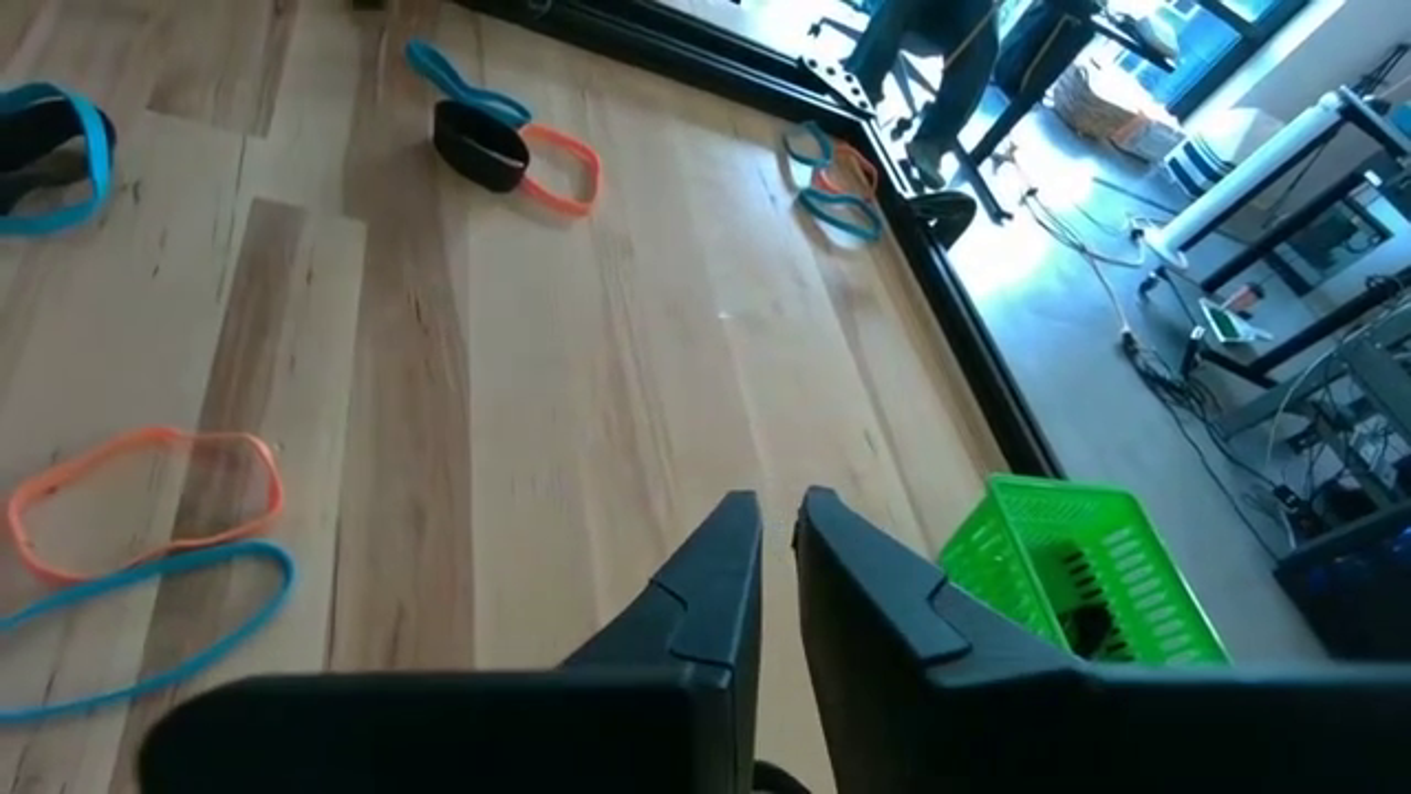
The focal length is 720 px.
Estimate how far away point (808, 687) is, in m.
0.282
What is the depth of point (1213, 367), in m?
2.987
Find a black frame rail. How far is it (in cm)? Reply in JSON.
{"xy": [644, 34], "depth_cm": 52.1}
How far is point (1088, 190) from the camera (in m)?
3.652
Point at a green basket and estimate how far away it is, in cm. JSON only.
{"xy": [1054, 550], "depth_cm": 38.8}
